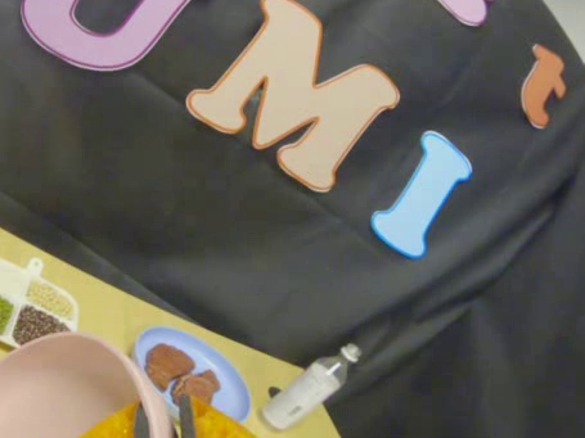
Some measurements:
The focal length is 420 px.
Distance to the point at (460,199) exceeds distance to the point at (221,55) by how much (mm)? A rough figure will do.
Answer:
Approx. 266 millimeters.
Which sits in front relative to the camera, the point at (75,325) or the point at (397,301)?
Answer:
The point at (75,325).
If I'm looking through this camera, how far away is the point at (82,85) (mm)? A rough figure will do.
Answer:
Approx. 600 millimeters.
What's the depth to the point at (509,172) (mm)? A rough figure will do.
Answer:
Approx. 961 millimeters.
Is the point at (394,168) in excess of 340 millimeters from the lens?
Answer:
Yep.
